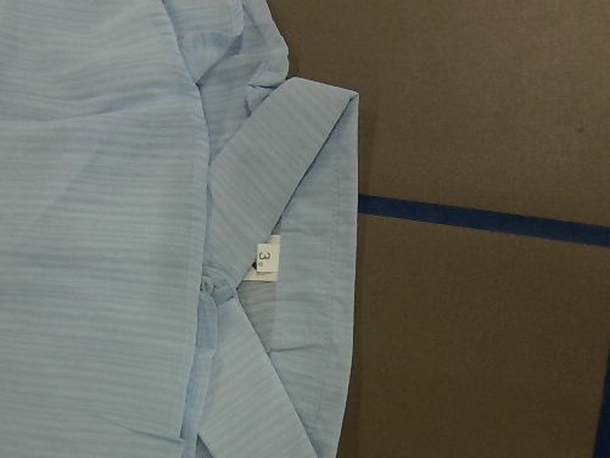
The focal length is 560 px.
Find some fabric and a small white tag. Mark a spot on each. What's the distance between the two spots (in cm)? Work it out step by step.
Fabric: pixel (105, 396), depth ≈ 31.2 cm
Small white tag: pixel (267, 252), depth ≈ 30.1 cm
Offset across the image ≈ 12.0 cm
Depth offset = 31.2 - 30.1 = 1.1 cm
Straight-line distance = sqrt(offset across the image^2 + depth offset^2) = sqrt(12.0^2 + 1.1^2) = 12.1 cm
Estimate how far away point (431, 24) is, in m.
0.30
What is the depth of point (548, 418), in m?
0.27
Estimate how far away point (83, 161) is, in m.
0.32
